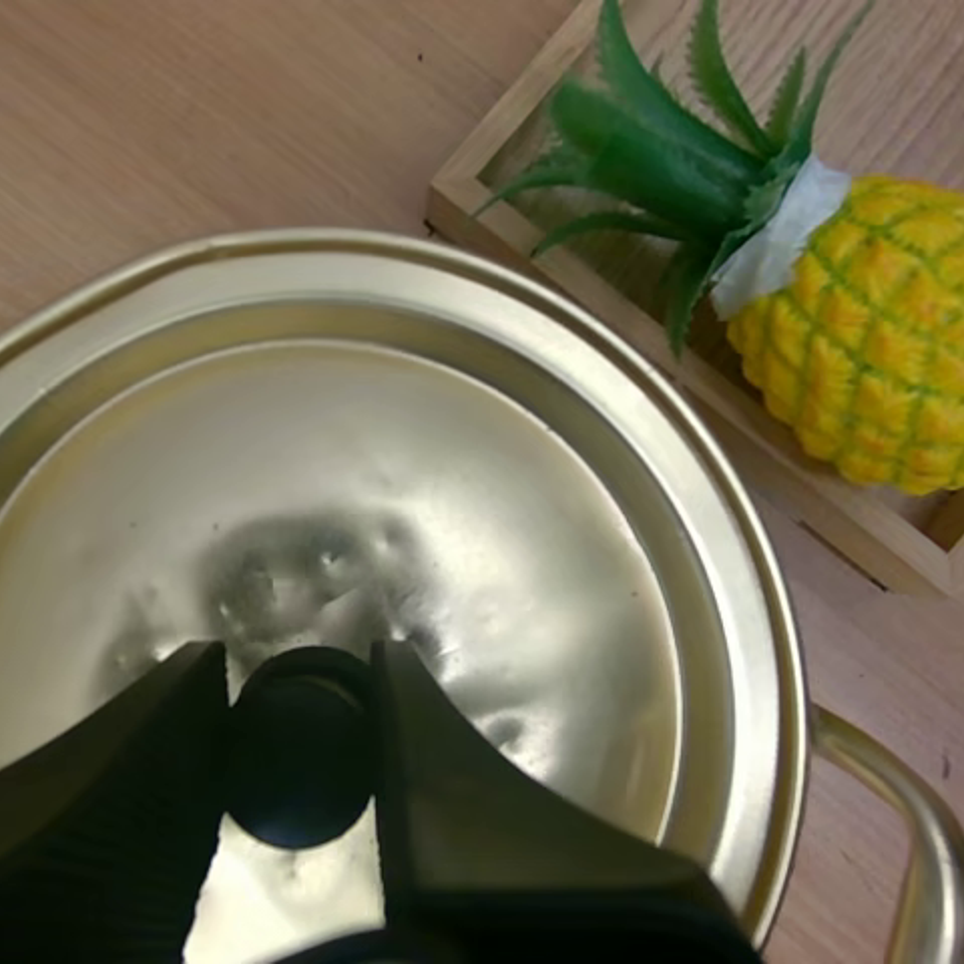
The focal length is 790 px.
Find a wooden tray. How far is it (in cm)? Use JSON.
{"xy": [531, 237], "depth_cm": 18.7}
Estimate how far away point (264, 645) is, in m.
0.144
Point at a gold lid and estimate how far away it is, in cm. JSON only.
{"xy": [330, 483], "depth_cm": 14.3}
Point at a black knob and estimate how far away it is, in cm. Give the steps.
Location: (298, 774)
Endpoints: (299, 649), (299, 850)
Size in the image = 850 - 649 = 201 px
Real size: about 3.1 cm
Depth = focal length * real size / size in the image = 790 * 3.1 / 201 = 12.2 cm
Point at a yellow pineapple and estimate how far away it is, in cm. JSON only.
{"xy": [884, 332], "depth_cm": 15.0}
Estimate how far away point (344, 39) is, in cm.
21.7
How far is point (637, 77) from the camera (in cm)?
16.0
